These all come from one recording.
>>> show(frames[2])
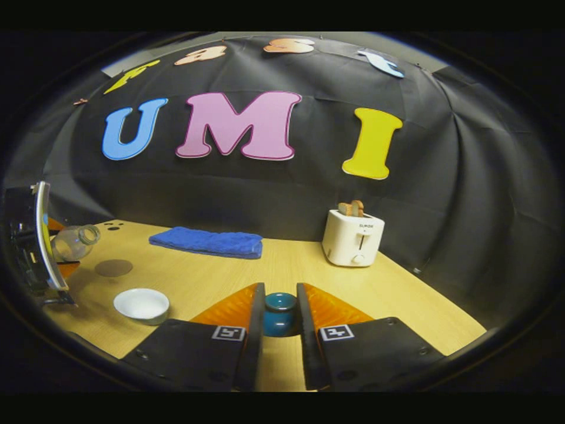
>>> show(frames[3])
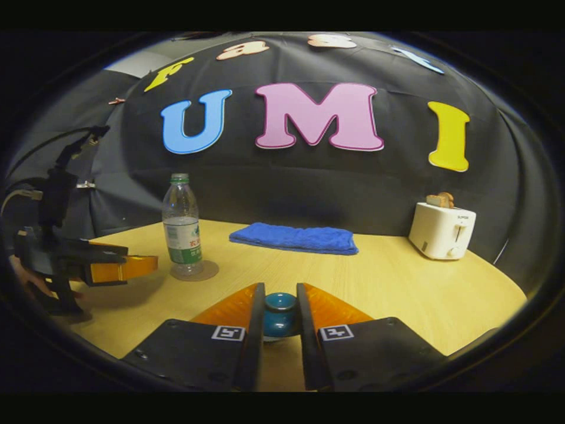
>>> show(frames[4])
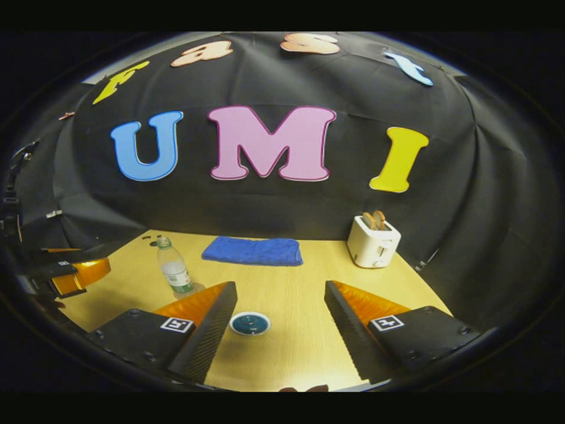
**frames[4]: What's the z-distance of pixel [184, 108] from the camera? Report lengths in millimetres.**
498

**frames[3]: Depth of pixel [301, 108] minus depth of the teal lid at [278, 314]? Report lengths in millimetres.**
403

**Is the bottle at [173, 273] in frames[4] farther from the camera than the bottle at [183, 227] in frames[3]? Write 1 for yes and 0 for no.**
1

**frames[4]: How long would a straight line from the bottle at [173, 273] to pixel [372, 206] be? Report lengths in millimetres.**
695

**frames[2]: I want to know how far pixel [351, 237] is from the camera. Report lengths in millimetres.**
438

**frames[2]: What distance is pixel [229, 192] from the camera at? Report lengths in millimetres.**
611

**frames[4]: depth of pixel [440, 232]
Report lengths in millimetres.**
651

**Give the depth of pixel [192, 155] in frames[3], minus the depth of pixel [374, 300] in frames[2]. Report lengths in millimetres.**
339

